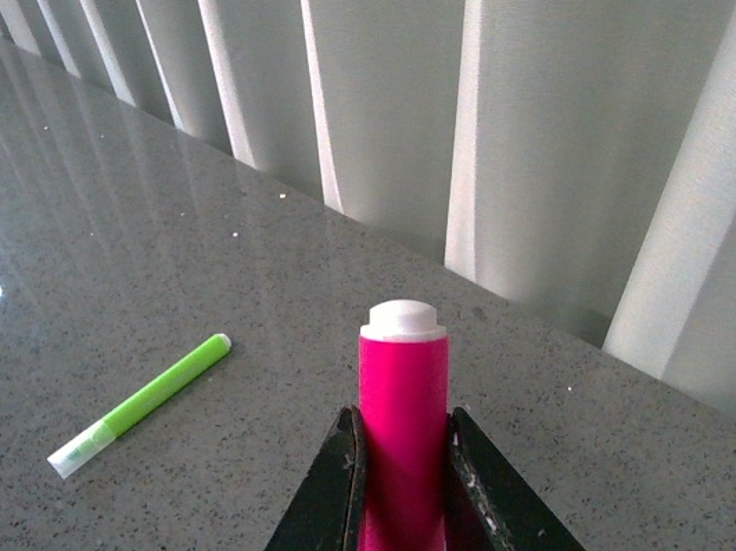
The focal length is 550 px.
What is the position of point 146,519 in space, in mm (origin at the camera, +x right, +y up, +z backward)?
(-123, -135, -292)

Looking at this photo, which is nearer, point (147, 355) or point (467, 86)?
point (467, 86)

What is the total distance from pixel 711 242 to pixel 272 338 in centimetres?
27.5

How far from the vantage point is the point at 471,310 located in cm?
41.4

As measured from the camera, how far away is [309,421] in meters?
0.337

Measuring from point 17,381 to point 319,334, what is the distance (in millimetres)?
222

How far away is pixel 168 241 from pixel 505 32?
0.347 m

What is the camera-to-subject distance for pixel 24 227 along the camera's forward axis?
55.5 cm

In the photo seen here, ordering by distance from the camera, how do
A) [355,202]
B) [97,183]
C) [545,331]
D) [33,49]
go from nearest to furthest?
[545,331], [355,202], [97,183], [33,49]

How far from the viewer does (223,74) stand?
21.53 inches

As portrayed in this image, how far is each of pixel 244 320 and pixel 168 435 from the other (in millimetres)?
110

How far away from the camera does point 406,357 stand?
0.286 feet

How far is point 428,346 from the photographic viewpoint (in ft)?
0.289

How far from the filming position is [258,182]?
1.926 feet

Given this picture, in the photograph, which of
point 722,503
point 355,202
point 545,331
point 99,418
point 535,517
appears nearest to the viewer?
point 535,517

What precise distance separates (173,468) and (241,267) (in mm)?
196

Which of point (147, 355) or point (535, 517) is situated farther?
point (147, 355)

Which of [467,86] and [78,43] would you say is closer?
[467,86]

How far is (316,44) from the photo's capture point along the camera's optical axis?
1.389 feet

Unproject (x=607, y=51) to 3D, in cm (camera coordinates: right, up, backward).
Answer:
(13.5, 12.6, -32.3)

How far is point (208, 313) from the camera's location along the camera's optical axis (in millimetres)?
426

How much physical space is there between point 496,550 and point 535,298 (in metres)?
0.389

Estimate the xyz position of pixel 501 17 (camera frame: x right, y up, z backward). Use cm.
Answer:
(7.0, 13.6, -30.0)
